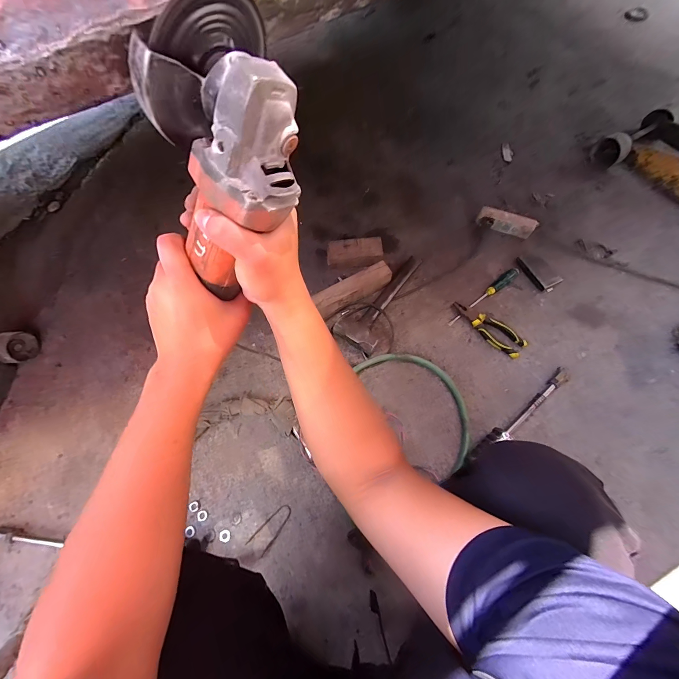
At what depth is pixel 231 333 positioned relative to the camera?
312 mm

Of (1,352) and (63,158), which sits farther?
(63,158)

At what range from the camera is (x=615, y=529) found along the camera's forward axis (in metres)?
0.283

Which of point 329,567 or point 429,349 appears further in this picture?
point 429,349

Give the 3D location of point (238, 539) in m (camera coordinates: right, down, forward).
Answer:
(-0.208, 0.411, 0.638)

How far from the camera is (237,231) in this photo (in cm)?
23.2

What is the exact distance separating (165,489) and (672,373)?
3.248 feet

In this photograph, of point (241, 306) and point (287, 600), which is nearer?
point (241, 306)

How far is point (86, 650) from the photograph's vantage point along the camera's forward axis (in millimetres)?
200

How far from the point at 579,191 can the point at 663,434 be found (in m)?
0.708

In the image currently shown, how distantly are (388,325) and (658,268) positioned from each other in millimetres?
735

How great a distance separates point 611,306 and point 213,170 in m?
0.978

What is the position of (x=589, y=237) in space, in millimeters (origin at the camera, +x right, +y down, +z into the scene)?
(732, -298, 907)

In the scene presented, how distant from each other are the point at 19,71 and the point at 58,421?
31.88 inches

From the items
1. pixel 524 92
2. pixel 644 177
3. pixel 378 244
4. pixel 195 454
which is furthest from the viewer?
pixel 524 92

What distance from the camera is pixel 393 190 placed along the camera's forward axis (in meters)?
0.980

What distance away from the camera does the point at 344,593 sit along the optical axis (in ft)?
1.971

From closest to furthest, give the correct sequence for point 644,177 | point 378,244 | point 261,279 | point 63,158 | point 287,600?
point 261,279, point 287,600, point 378,244, point 644,177, point 63,158

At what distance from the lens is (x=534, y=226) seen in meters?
0.861

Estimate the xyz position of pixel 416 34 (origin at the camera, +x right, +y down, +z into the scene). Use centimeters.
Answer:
(37.9, -149.5, 152.3)

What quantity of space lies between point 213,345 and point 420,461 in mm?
549

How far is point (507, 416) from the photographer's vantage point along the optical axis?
701mm

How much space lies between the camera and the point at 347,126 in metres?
1.177
